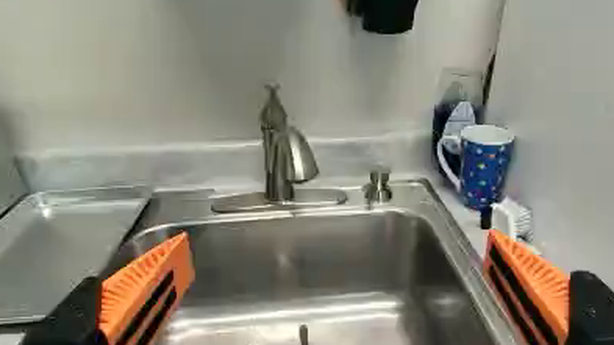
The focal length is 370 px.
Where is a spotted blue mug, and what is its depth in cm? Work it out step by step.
Position in the image: (485, 145)
Opposite edges: (462, 202), (479, 125)
Span in the image = √((479 - 462)² + (202 - 125)²) = 79 px
Physical span ≈ 14.5 cm
Depth = focal length · physical span / span in the image = 370 · 14.5 / 79 = 67.9 cm
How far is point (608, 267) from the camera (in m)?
0.462
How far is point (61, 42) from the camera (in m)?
0.660
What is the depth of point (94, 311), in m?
0.120
